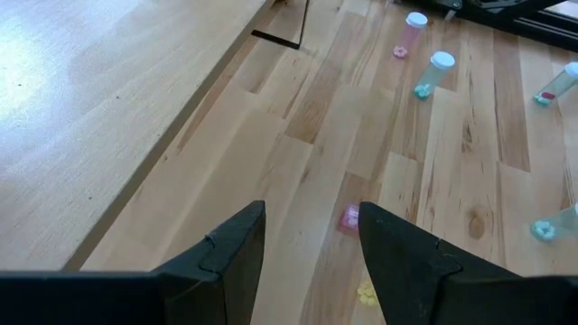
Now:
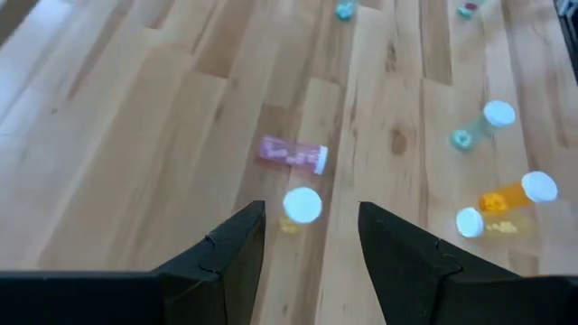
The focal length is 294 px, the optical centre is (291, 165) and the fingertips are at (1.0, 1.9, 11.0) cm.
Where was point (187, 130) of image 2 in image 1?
[276, 189]
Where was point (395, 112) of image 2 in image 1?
[471, 194]
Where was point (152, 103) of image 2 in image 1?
[247, 160]
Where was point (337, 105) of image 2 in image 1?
[414, 180]
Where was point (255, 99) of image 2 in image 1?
[338, 167]
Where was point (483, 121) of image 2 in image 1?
[567, 214]
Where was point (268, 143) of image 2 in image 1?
[350, 211]
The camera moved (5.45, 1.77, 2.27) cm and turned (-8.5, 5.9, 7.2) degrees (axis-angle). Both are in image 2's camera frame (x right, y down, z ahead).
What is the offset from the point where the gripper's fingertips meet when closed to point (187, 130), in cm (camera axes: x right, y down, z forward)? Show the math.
Match in image 1: (276, 189)
Lens distortion: small
Corrected for the turn = (276, 189) rotated by (8.5, -5.9, -7.2) degrees = (246, 149)
Disparity in x = 246 - 187 = 59 px
Pixels from centre = 246 - 291 = -45 px
Depth = (focal length * move right - pixels from centre * move ahead) / disparity = (294 * 5.45 - (-45) * 2.27) / 59 = (1602.3 - (-102.15)) / 59 = 1704.45 / 59 = 28.9 cm
Right of the camera = (x - centre x) * depth / focal length = (187 - 291) * 28.9 / 294 = -10.2 cm
Down from the camera = (y - centre y) * depth / focal length = (130 - 165) * 28.9 / 294 = -3.4 cm
Offset = (right, down, depth) - fingertips = (-10.2, -3.4, 28.9) - (1.0, 1.9, 11.0) = (-11.2, -5.3, 17.9) cm
Between the fingers? no
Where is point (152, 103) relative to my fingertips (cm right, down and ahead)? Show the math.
Match in image 1: (247, 160)
Lens distortion: small
Corrected for the turn = (247, 160) rotated by (8.5, -5.9, -7.2) degrees = (212, 123)
Disparity in x = 212 - 152 = 60 px
Pixels from centre = 212 - 291 = -79 px
Depth = (focal length * move right - pixels from centre * move ahead) / disparity = (294 * 5.45 - (-79) * 2.27) / 60 = (1602.3 - (-179.33)) / 60 = 1781.63 / 60 = 29.7 cm
Right of the camera ≈ -14.2 cm
Down from the camera ≈ -6.3 cm
Offset = (right, down, depth) - fingertips = (-14.2, -6.3, 29.7) - (1.0, 1.9, 11.0) = (-15.2, -8.2, 18.7) cm
Between the fingers? no
